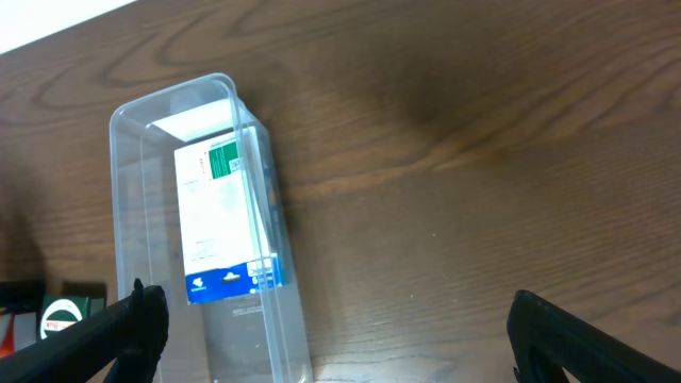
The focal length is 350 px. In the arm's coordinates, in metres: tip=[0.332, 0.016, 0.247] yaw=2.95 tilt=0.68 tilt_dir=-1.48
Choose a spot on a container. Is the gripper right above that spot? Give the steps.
Container: pixel (237, 340)
Where the gripper would land: (396, 281)
Error right in the image ≈ -0.166 m
Error up in the image ≈ -0.064 m
Image right, in the arm's axes = (cos(yaw), sin(yaw)) = (cos(2.95), sin(2.95)) = (-0.982, 0.190)
Image up, in the arm's axes = (-sin(yaw), cos(yaw)) = (-0.190, -0.982)
Move = error right × image right + error up × image up = -0.166 × (-0.982, 0.190) + (-0.064) × (-0.190, -0.982) = (0.175, 0.031) m
Goal = tip + move = (0.332, 0.016) + (0.175, 0.031) = (0.507, 0.047) m
Length of the move = √(0.175² + 0.031²) = 0.178 m
Lined up (within 0.02 m)? 0.178 ≥ 0.02, so no
